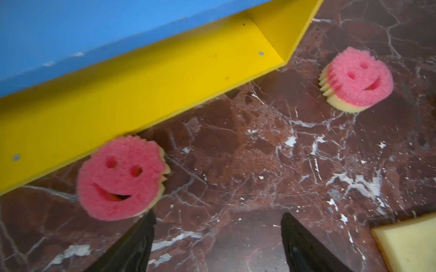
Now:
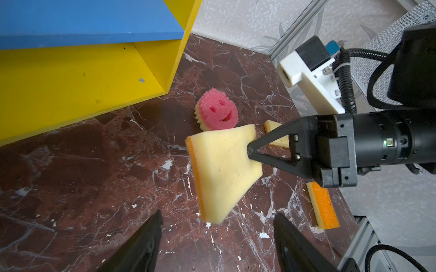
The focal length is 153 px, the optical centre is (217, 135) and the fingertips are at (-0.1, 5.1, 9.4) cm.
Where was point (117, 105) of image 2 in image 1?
[241, 81]
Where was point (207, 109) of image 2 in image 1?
[342, 76]
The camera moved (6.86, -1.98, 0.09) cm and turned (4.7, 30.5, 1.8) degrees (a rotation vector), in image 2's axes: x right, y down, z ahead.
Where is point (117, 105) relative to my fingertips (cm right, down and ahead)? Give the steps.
Match in image 1: (241, 81)
Lens distortion: small
Without the rotation = (241, 81) rotated by (-4.7, -30.5, -1.8) degrees = (155, 93)
Disparity in x = 155 − 117 = 38 px
Pixels from centre = 155 − 217 = -62 px
Depth = (focal length × move right − pixels from centre × move ahead) / disparity = (153 × 6.86 − (-62) × 0.09) / 38 = (1049.58 − (-5.58)) / 38 = 1055.16 / 38 = 27.8 cm
Right of the camera ≈ -18.0 cm
Down from the camera ≈ -5.1 cm
Offset = (right, down, depth) − fingertips = (-18.0, -5.1, 27.8) − (-0.1, 5.1, 9.4) = (-17.9, -10.2, 18.4) cm
If I closed now, would that point be between the fingertips? no
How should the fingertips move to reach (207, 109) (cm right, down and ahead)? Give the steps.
Match in image 1: (342, 76)
Lens distortion: small
Without the rotation = (342, 76) rotated by (-4.7, -30.5, -1.8) degrees = (238, 99)
Disparity in x = 238 − 207 = 31 px
Pixels from centre = 238 − 217 = 21 px
Depth = (focal length × move right − pixels from centre × move ahead) / disparity = (153 × 6.86 − 21 × 0.09) / 31 = (1049.58 − 1.89) / 31 = 1047.69 / 31 = 33.8 cm
Right of the camera ≈ -2.1 cm
Down from the camera ≈ -5.3 cm
Offset = (right, down, depth) − fingertips = (-2.1, -5.3, 33.8) − (-0.1, 5.1, 9.4) = (-2.0, -10.4, 24.4) cm
If I closed now, would that point be between the fingertips? no
